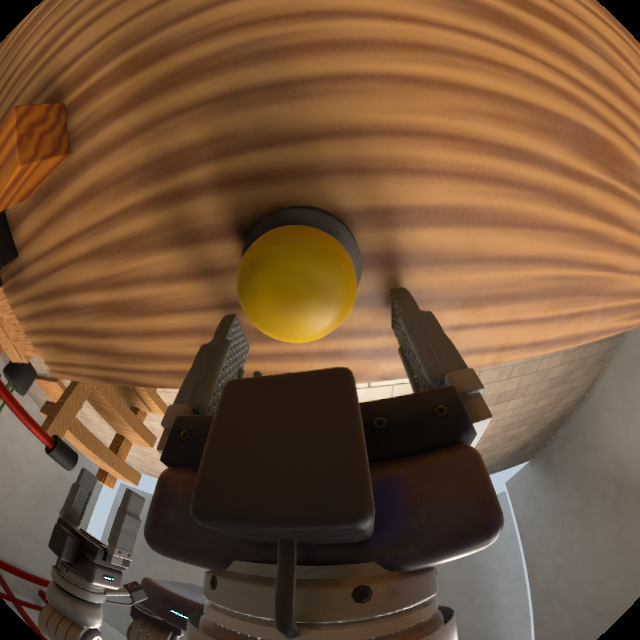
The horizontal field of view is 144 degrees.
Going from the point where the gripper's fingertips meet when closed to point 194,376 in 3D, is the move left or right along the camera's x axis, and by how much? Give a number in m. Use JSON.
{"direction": "left", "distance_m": 0.056}

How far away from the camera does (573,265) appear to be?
0.428 ft

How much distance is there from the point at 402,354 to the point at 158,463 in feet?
13.279

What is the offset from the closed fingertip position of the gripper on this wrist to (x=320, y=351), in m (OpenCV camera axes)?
(0.003, 0.023, 0.027)

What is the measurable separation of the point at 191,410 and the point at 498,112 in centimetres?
21.9

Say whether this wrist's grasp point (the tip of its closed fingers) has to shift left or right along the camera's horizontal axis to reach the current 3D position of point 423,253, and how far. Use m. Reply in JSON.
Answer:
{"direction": "right", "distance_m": 0.064}

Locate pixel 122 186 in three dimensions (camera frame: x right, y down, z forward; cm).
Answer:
(-12.9, -8.7, 11.4)

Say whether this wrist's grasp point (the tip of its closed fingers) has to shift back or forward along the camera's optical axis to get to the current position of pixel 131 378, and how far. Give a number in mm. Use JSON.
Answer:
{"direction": "forward", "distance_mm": 64}

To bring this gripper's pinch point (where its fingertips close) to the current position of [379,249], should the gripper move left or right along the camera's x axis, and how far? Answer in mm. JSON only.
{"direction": "right", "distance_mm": 37}

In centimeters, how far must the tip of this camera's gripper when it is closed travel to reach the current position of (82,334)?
25.7

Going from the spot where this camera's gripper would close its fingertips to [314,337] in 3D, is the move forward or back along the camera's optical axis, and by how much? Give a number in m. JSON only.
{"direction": "back", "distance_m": 0.038}

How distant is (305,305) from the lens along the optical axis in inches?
4.23

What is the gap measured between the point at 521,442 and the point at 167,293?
353.6 centimetres

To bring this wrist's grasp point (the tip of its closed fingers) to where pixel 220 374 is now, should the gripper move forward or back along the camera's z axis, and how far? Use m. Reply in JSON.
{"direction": "back", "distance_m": 0.040}

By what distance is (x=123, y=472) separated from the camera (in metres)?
0.654

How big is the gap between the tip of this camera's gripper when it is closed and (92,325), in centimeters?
22.5

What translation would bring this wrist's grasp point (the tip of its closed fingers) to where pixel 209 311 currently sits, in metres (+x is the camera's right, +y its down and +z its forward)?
(-0.075, -0.006, 0.010)

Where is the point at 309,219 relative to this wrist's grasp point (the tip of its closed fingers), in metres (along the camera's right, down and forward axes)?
(-0.002, -0.050, -0.039)

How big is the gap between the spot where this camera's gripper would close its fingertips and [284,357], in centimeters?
4.9

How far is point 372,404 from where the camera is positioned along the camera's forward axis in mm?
71
